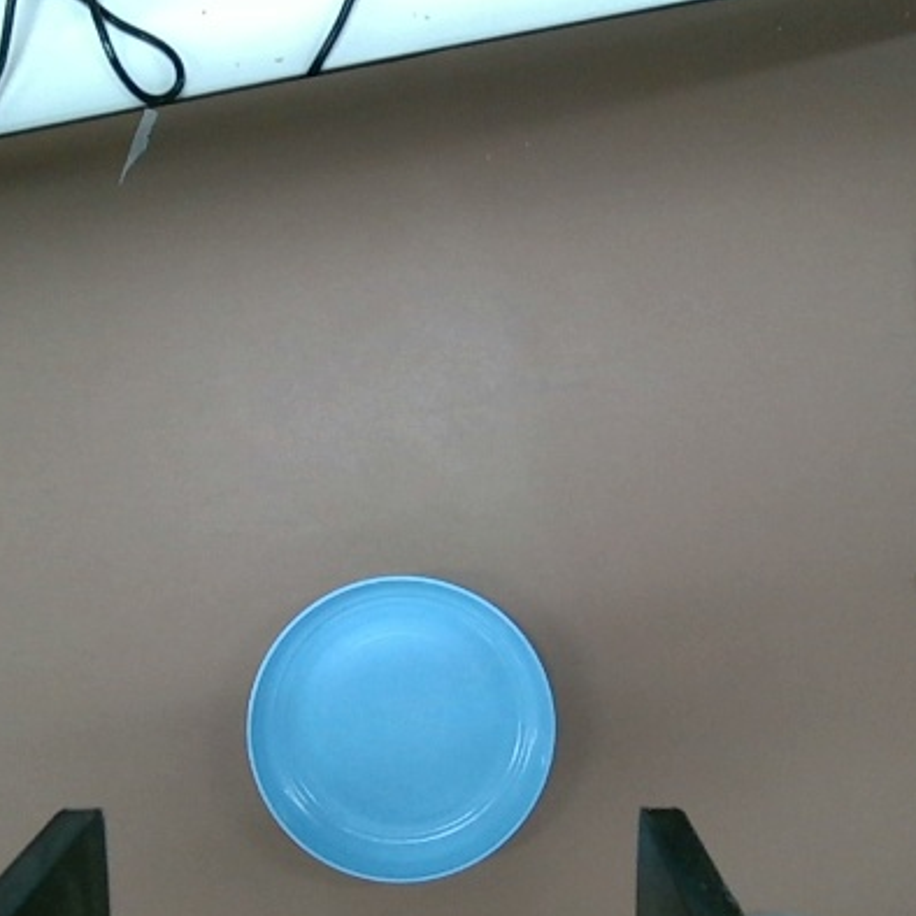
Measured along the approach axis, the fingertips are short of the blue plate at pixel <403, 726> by 42.4cm.
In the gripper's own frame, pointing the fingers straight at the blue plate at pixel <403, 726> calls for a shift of 1.0cm to the left and 13.4cm down.
